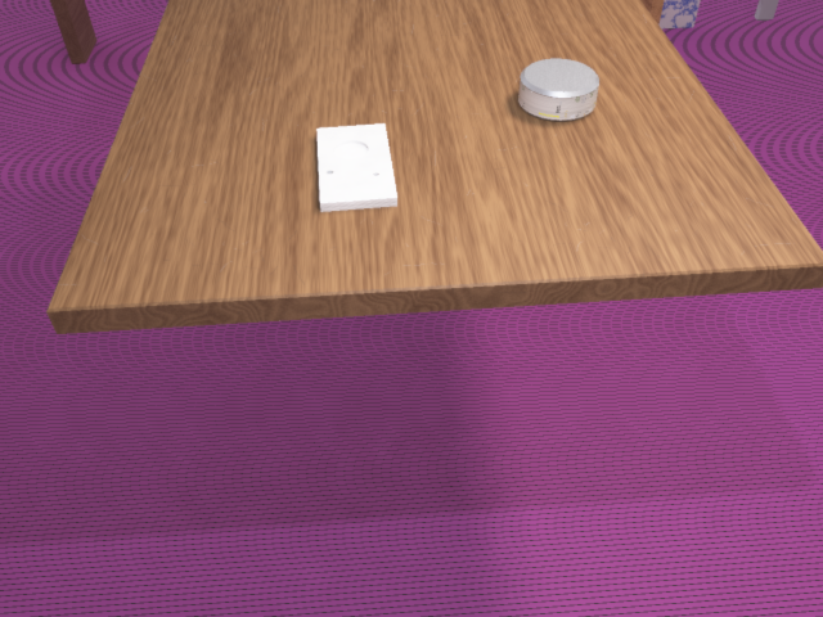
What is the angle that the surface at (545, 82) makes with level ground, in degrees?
1 deg
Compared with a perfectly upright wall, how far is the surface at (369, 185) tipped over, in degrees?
90 deg
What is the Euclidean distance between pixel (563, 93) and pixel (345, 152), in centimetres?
23.7 cm
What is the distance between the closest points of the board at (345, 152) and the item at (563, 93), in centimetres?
15.4 cm
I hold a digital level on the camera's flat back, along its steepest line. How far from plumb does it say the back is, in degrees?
44 deg
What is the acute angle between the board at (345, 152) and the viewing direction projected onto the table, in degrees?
6 deg
